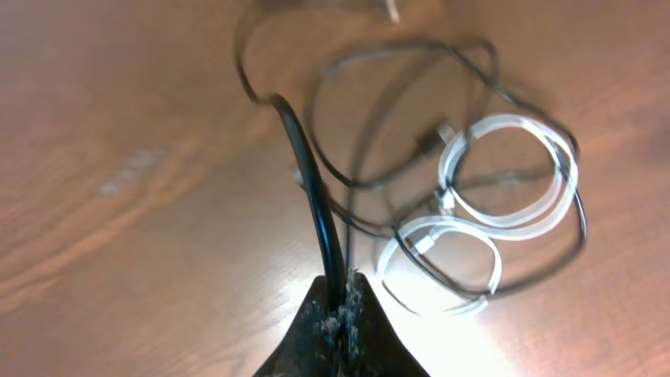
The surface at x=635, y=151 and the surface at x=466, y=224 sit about 6.3 in from each other.
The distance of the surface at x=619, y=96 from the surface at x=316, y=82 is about 10.3 in.
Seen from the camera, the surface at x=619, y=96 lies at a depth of 11.4 in.
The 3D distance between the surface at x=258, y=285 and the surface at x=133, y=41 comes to 10.2 in.
